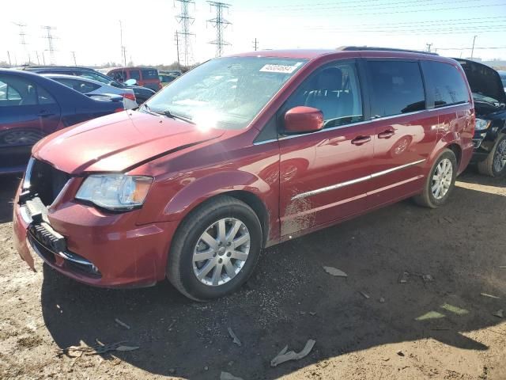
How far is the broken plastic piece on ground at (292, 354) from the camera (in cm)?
250.2
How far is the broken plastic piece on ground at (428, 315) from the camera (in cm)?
295.7
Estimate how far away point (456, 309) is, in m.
3.05
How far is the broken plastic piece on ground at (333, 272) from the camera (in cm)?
353.1
